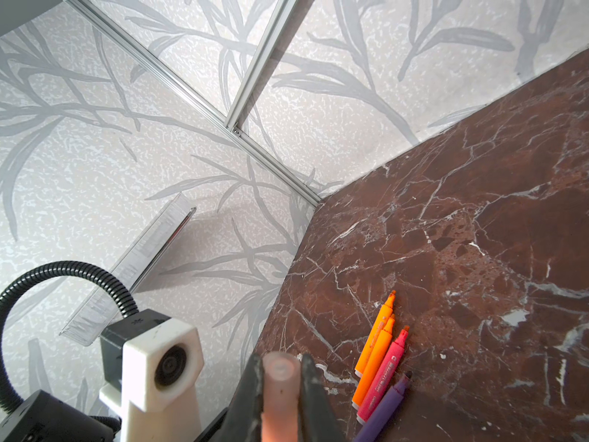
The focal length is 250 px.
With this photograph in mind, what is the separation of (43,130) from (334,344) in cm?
81.5

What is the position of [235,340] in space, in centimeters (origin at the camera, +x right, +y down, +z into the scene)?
(-17.0, 31.9, 69.6)

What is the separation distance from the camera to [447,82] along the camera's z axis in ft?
1.647

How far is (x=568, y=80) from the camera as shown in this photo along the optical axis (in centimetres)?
36.5

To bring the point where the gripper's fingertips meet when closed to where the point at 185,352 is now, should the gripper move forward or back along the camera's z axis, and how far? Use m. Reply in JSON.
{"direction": "forward", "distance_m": 0.034}

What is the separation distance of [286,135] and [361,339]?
0.580 metres

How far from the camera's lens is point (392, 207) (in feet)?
1.699

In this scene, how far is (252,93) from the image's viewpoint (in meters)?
0.695

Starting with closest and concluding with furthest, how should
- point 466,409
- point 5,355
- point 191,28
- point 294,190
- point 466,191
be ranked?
point 466,409 → point 466,191 → point 5,355 → point 191,28 → point 294,190

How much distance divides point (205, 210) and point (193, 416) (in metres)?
0.639

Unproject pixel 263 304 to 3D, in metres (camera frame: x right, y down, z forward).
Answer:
(-0.098, 0.240, 0.761)

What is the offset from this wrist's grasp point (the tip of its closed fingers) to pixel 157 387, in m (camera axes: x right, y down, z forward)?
(-0.058, 0.024, 0.021)

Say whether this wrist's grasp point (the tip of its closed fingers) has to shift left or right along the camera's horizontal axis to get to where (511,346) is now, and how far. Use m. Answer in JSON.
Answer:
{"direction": "right", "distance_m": 0.209}

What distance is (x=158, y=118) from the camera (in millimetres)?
724

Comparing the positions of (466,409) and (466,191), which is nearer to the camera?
(466,409)

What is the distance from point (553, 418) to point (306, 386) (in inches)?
9.86

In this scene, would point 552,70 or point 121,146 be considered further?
point 121,146

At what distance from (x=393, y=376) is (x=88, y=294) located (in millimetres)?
652

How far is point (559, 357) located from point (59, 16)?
1162 millimetres

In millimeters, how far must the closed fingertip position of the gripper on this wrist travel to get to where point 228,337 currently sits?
672

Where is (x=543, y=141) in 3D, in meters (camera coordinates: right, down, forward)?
(0.316, -0.095, 0.342)

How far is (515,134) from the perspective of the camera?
15.08 inches

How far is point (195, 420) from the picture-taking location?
0.497 feet

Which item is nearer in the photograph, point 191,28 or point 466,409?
point 466,409

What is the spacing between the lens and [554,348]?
0.735ft

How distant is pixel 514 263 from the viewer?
28.6cm

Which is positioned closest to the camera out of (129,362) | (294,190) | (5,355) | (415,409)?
(129,362)
